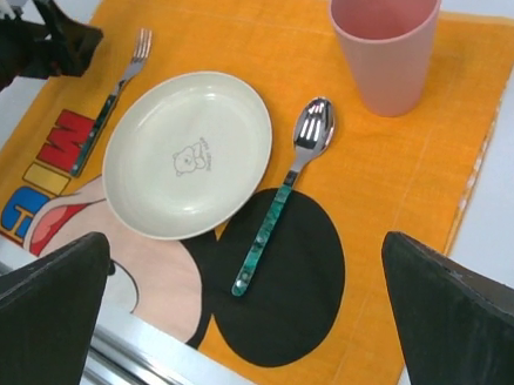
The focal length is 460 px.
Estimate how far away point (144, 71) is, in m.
0.594
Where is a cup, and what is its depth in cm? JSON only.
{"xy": [385, 4], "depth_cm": 40.6}
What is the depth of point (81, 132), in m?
0.586
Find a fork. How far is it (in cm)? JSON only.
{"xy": [142, 49], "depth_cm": 61.3}
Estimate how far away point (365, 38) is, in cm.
42.8
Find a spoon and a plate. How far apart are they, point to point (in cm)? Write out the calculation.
Spoon: pixel (315, 127), depth ≈ 45.8 cm
Plate: pixel (189, 149), depth ≈ 51.5 cm
Difference in the image plane ≈ 13.4 cm
Depth difference = 51.5 − 45.8 = 5.7 cm
Total distance = √(difference in the image plane² + depth difference²) = √(13.4² + 5.7²) = 14.6 cm
